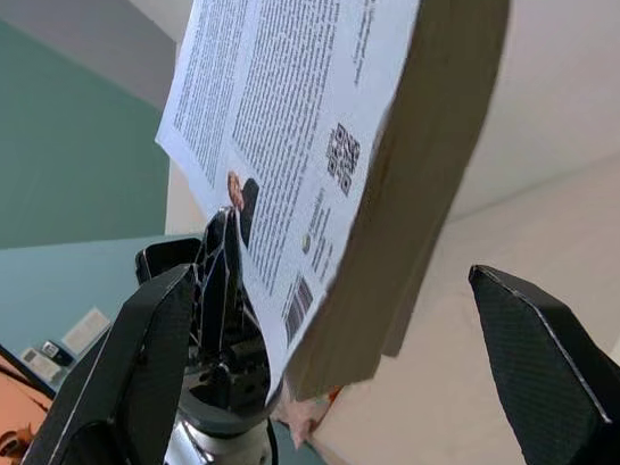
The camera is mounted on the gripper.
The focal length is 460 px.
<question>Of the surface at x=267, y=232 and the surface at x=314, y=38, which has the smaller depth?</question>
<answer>the surface at x=314, y=38</answer>
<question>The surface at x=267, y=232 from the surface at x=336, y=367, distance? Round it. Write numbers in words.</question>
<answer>five centimetres</answer>
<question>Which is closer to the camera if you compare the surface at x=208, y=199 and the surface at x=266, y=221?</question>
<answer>the surface at x=266, y=221</answer>
